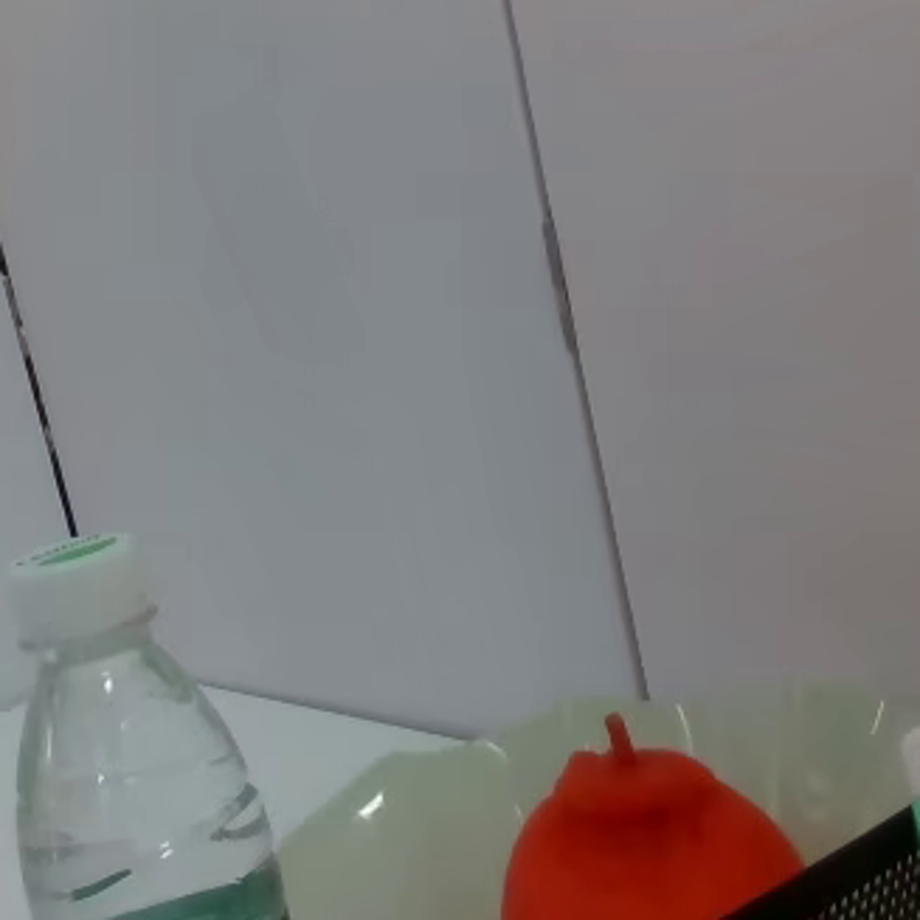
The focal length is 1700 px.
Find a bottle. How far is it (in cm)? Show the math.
Pixel: (150, 867)
Opposite edges: (25, 887), (269, 831)
Size in the image = √((269 − 25)² + (887 − 831)²) = 250 px
Actual size ≈ 5.8 cm
Depth = focal length × actual size ÷ size in the image = 1700 × 5.8 ÷ 250 = 39.4 cm
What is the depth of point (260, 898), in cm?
39.7
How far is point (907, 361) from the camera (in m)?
0.50
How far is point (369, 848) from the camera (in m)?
0.53
